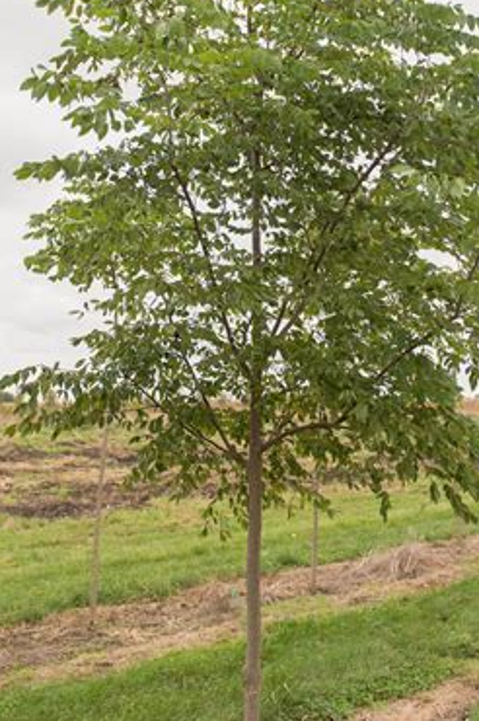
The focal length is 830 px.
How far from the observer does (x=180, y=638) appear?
1256cm

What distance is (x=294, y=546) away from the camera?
18.7 meters

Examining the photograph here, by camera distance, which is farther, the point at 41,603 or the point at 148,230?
the point at 41,603

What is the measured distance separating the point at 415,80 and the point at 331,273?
135 cm

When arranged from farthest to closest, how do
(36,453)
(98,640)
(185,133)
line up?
(36,453) → (98,640) → (185,133)

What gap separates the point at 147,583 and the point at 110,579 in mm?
812

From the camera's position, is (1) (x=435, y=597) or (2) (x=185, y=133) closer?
(2) (x=185, y=133)

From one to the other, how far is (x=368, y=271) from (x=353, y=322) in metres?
0.36

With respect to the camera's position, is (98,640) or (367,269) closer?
(367,269)

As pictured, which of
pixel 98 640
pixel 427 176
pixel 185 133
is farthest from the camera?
pixel 98 640

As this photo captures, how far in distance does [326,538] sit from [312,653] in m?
8.97

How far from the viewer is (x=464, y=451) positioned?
5.56m

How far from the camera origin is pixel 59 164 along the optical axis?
210 inches

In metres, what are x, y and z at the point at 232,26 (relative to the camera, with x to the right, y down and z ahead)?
(-0.04, -2.03, 4.87)

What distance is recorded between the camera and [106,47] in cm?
484

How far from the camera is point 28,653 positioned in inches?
478

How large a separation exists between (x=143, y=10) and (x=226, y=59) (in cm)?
123

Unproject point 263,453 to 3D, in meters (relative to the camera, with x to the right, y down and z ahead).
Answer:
(0.19, 0.69, 6.50)

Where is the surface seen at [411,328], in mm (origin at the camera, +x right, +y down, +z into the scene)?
(1114, -216, 5362)

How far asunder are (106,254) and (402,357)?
2002 millimetres

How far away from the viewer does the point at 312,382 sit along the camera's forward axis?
548 centimetres

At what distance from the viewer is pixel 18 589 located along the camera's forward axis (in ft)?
51.4

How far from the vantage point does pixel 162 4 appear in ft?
17.9
